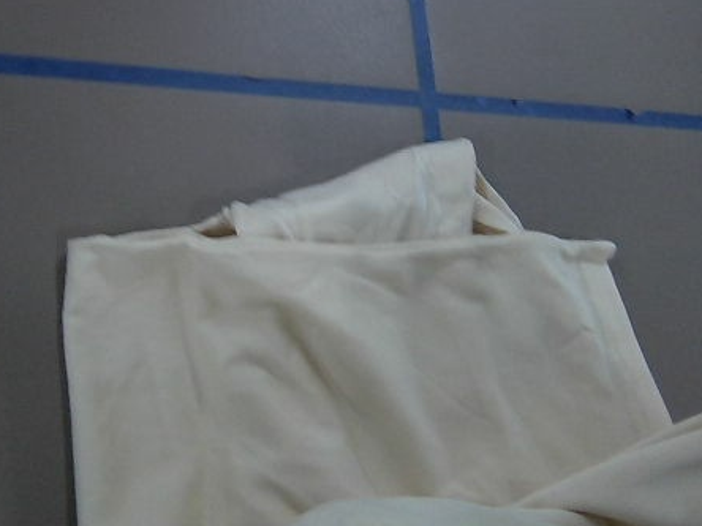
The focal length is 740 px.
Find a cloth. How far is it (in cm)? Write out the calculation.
Position in the image: (362, 335)
Edges: (71, 409), (620, 300)
Apparent span = √((620 - 71)² + (409 - 300)²) = 560 px
Real span ≈ 27.6 cm
Distance = focal length · real span / apparent span = 740 · 27.6 / 560 = 36.5 cm
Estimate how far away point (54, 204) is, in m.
0.329
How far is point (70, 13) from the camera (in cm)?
35.9
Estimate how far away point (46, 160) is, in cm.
33.5
